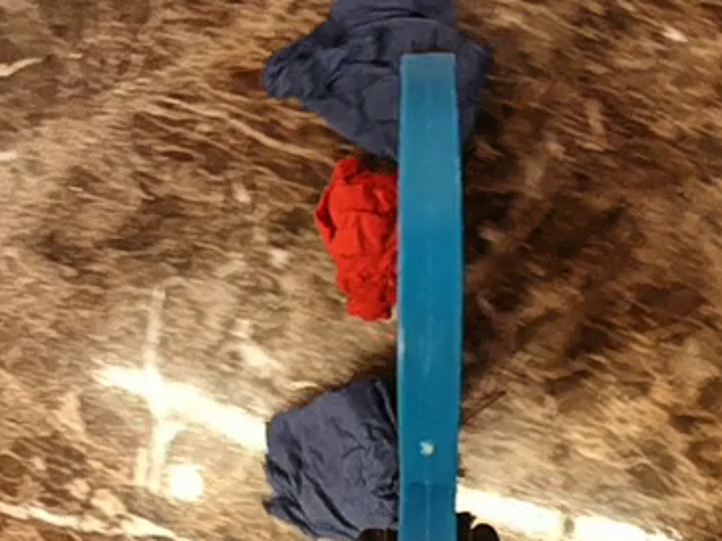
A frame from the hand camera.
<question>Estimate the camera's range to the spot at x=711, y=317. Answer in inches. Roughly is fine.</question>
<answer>6 inches</answer>
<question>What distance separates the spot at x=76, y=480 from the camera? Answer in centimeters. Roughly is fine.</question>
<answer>23 centimeters</answer>
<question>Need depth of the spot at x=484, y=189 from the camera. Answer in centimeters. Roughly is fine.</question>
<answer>18 centimeters</answer>
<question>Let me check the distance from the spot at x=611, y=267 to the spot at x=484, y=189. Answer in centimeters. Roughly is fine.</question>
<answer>4 centimeters</answer>
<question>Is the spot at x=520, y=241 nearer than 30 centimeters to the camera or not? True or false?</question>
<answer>True</answer>
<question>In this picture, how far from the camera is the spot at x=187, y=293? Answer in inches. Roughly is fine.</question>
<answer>8 inches</answer>
